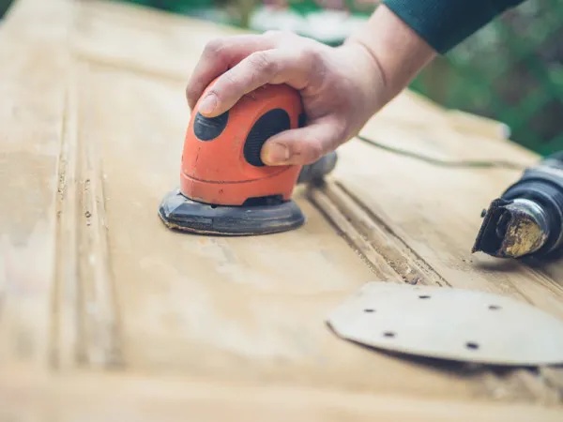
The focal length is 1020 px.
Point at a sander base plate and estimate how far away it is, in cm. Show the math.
Pixel: (228, 217)
Opposite edges: (159, 213), (303, 220)
Span in pixels = √((303 - 159)² + (220 - 213)²) = 144 px
Real span ≈ 9.5 cm
Depth = focal length × real span / span in pixels = 1020 × 9.5 / 144 = 67.3 cm
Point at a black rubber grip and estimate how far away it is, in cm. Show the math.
Pixel: (265, 133)
Opposite edges: (246, 159), (282, 109)
Span in pixels = √((282 - 246)² + (159 - 109)²) = 62 px
Real span ≈ 4.1 cm
Depth = focal length × real span / span in pixels = 1020 × 4.1 / 62 = 67.5 cm
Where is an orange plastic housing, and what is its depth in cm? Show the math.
Pixel: (227, 154)
Opposite edges: (196, 200), (294, 89)
Span in pixels = √((294 - 196)² + (200 - 89)²) = 148 px
Real span ≈ 9.6 cm
Depth = focal length × real span / span in pixels = 1020 × 9.6 / 148 = 66.2 cm
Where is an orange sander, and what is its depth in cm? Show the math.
Pixel: (241, 169)
Opposite edges: (194, 233), (297, 92)
Span in pixels = √((297 - 194)² + (233 - 92)²) = 175 px
Real span ≈ 11.4 cm
Depth = focal length × real span / span in pixels = 1020 × 11.4 / 175 = 66.4 cm
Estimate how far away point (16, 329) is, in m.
0.51
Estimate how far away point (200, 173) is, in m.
0.66
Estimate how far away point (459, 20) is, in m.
0.72
